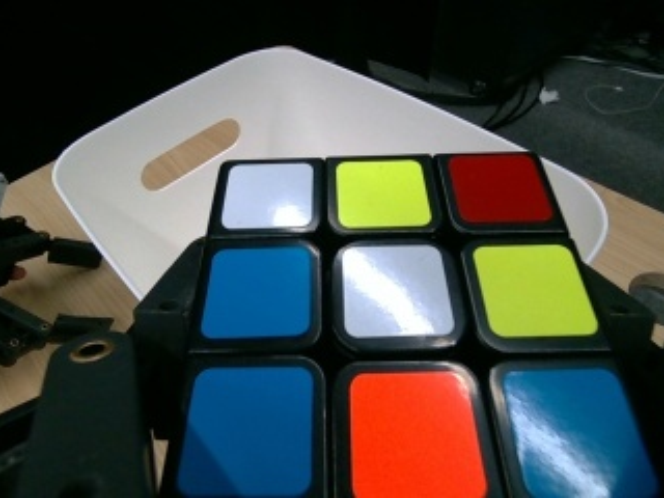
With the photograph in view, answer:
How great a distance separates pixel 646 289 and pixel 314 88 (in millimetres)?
300

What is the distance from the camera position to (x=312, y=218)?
8.1 cm

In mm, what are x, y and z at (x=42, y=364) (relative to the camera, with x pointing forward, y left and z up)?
(345, 222, -88)

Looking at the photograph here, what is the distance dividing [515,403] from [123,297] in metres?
0.377

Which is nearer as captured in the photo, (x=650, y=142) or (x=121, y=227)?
(x=121, y=227)

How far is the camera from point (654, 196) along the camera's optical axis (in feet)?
4.044

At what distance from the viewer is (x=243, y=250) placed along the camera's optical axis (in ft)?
0.253

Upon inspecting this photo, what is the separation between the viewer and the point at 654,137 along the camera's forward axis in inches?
54.47

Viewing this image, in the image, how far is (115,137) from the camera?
11.05 inches

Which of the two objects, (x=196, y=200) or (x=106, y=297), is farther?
(x=106, y=297)

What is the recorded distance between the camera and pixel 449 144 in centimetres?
26.0

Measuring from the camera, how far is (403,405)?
0.060 meters

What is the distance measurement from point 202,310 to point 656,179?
154.6 centimetres

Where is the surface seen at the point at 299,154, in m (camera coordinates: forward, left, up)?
(0.373, 0.027, 0.078)

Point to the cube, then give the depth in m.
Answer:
(395, 335), 0.067 m

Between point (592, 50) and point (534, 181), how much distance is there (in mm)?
2049

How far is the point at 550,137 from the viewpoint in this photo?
4.662ft

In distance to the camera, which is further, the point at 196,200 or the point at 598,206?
the point at 196,200
